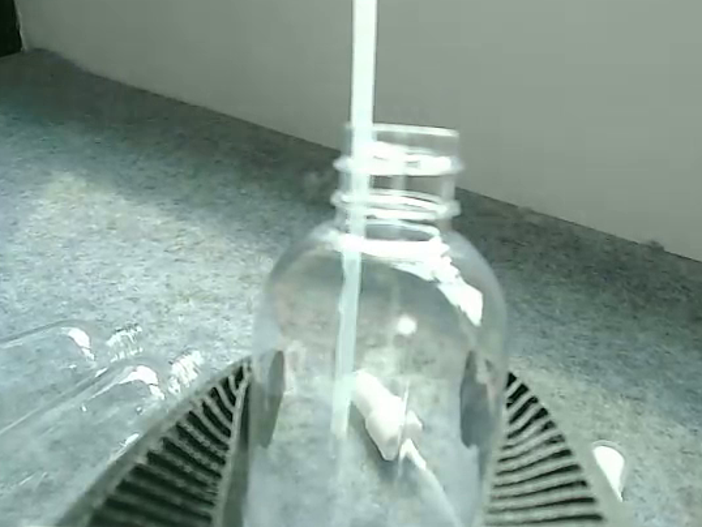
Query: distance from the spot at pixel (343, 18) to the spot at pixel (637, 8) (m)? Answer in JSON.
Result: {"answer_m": 0.213}
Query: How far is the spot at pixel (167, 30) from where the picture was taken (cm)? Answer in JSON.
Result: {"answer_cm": 55.9}
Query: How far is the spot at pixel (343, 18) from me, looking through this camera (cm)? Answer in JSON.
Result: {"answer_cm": 46.6}
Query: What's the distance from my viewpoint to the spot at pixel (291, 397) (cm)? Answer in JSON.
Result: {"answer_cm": 9.5}
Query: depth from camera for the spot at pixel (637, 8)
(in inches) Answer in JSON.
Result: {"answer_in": 14.5}
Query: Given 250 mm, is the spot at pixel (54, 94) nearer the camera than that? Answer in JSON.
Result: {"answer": false}
